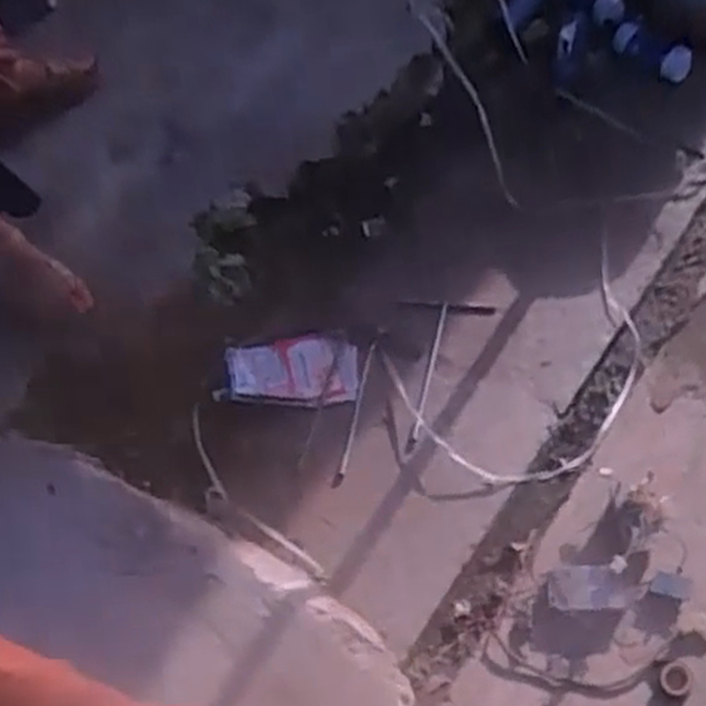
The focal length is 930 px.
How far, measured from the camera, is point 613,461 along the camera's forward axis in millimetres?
1510

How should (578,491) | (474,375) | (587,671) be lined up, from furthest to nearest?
(474,375) > (578,491) > (587,671)

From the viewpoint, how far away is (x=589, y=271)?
6.041ft

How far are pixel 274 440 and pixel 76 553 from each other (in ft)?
1.25

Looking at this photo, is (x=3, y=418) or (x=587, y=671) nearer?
(x=587, y=671)

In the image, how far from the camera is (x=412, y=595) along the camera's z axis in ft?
4.78

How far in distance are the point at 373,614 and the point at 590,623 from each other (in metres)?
0.35

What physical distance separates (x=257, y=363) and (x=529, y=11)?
0.98m

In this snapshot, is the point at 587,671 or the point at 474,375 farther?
the point at 474,375

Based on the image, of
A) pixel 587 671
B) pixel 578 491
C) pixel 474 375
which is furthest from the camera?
pixel 474 375

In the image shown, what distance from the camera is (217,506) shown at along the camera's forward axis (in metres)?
1.60

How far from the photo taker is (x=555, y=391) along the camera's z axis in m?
1.60

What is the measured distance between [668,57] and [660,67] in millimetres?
34

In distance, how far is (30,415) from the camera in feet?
5.04

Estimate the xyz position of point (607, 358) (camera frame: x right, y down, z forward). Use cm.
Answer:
(45.1, 1.0, 163.1)

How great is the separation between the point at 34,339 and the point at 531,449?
2.638 ft

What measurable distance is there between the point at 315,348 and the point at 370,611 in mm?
496

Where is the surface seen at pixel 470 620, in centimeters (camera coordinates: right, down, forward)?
(18.0, 41.4, 139.4)

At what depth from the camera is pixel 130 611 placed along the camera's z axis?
1437 mm

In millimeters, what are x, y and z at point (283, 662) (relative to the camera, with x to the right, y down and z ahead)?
(-101, 443, 1313)

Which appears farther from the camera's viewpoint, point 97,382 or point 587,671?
point 97,382

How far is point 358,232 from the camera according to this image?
190.8 cm

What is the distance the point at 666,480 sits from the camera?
146.8cm
